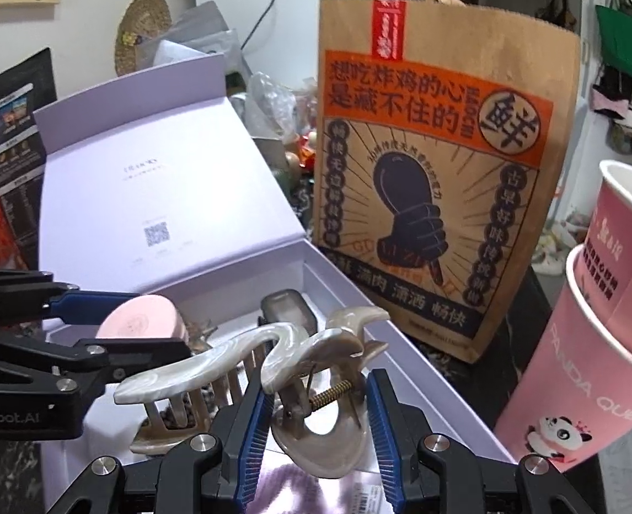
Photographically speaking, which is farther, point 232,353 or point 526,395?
point 526,395

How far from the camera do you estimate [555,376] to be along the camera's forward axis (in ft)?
0.37

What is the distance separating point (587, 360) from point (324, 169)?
7.69 inches

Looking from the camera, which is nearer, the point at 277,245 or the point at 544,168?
the point at 544,168

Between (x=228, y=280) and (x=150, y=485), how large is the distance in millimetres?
196

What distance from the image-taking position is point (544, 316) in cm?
26.5

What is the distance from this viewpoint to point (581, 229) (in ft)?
4.95

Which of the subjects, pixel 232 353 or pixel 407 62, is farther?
pixel 407 62

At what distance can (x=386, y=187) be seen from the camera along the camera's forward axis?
0.695 feet

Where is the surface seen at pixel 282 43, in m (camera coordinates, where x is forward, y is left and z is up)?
(0.800, 0.093, 0.588)

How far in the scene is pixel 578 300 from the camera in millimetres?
97

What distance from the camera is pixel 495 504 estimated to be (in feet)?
0.19

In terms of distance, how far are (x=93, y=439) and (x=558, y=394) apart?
0.927 ft

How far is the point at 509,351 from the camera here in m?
0.23

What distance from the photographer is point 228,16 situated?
759 mm

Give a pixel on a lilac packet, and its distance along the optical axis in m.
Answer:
(310, 507), 0.139 m

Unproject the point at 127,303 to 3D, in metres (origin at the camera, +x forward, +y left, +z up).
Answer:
(0.162, 0.101, -0.023)

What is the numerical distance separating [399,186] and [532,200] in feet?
0.27
